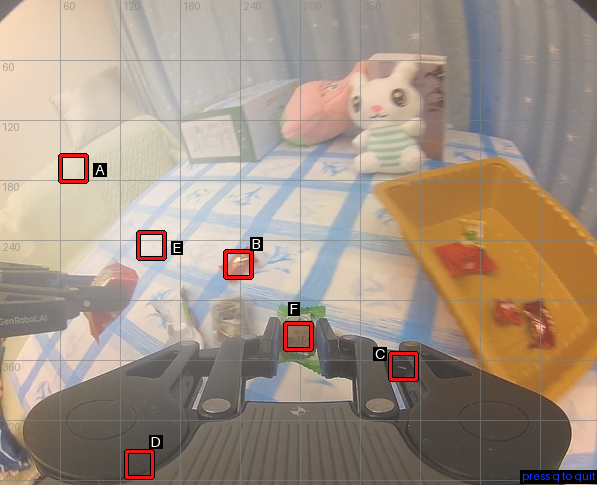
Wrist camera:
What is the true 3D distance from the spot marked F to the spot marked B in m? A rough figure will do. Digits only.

0.21

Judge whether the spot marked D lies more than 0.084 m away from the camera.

no

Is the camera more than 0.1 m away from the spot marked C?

no

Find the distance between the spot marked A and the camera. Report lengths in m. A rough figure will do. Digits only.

0.95

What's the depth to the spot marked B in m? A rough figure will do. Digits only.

0.33

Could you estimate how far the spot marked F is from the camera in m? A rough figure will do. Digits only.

0.14

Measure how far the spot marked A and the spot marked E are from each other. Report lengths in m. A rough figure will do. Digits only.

1.05

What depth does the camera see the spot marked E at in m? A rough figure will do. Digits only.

0.42

